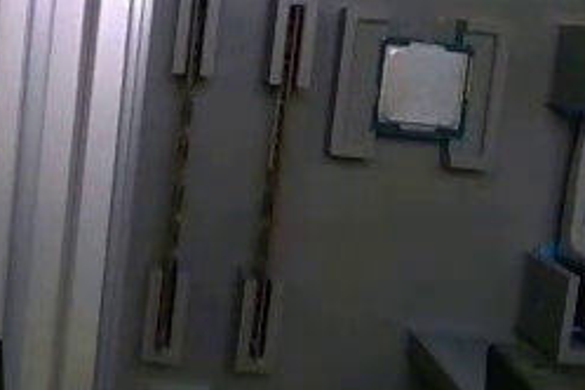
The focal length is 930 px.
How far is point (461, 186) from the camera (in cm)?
36.6
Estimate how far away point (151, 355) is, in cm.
34.9
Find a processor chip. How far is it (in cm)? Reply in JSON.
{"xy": [424, 90], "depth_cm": 35.1}
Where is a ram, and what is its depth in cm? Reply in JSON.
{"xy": [271, 175], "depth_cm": 35.8}
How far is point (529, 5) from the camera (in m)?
0.36
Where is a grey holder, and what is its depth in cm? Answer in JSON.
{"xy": [360, 236], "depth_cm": 36.6}
